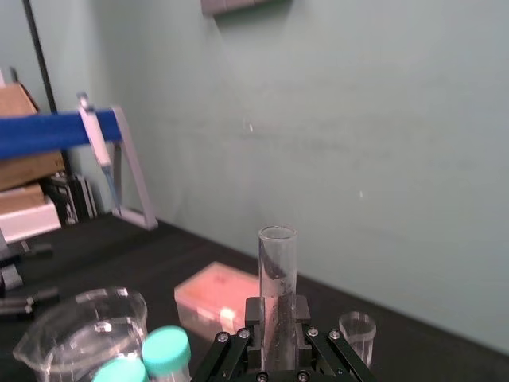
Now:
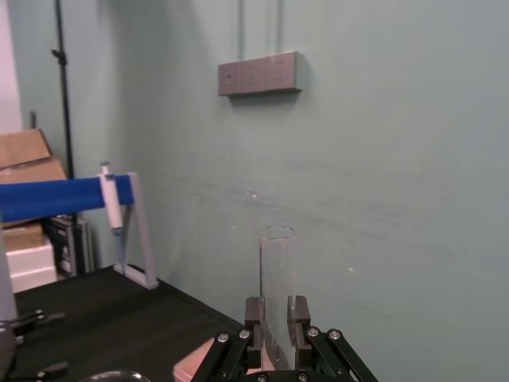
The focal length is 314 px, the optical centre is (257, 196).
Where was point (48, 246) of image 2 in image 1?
[51, 205]
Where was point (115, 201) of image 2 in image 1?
[99, 137]
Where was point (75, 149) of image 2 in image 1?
[62, 102]
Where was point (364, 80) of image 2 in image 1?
out of view
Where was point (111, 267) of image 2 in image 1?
[110, 213]
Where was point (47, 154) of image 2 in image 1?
[33, 110]
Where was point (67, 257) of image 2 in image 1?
[71, 214]
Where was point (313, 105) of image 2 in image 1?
[308, 12]
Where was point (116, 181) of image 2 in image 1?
[98, 114]
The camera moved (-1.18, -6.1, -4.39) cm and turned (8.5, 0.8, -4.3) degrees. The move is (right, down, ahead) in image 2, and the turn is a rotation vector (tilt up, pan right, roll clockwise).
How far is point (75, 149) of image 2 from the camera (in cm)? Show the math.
Same point in image 1: (62, 102)
Lens distortion: small
With the camera's turn undone = (62, 102) rotated by (-8.5, -0.8, 4.3) degrees = (69, 136)
Parallax in y = 136 - 149 = -13 px
Pixels from centre = 136 - 196 = -60 px
Depth = (focal length × move down - pixels from centre × move ahead) / parallax = (314 × (-6.1) - (-60) × (-4.39)) / (-13) = (-1915.4 - 263.4) / (-13) = -2178.8 / (-13) = 167.6 cm
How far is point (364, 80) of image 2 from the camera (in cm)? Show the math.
Same point in image 1: out of view, so can't triangulate
Depth by eye ≈ 68.6 cm
